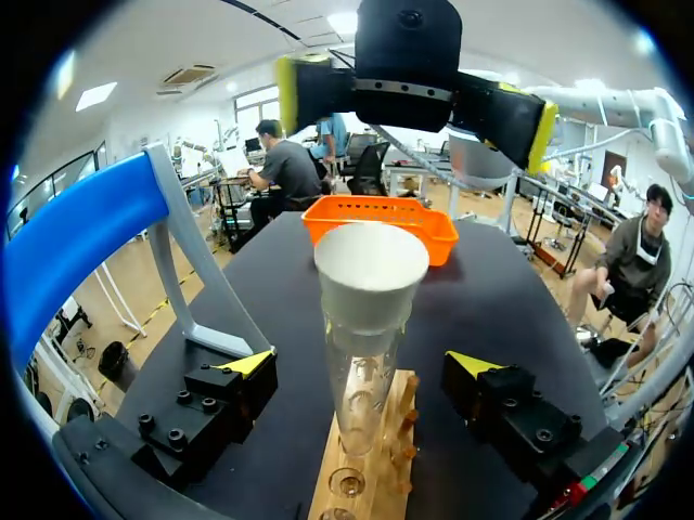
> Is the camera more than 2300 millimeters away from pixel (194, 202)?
yes
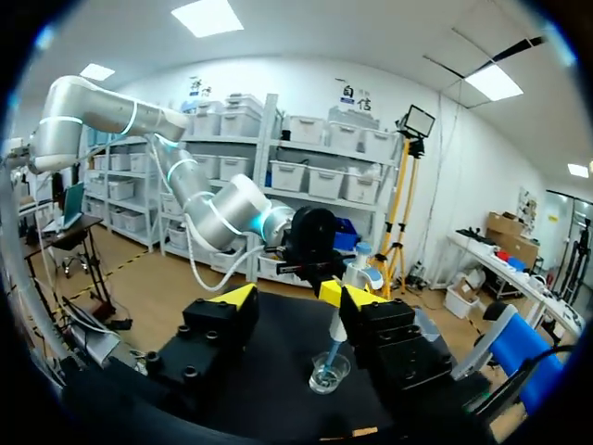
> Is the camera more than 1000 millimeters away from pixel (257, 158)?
yes
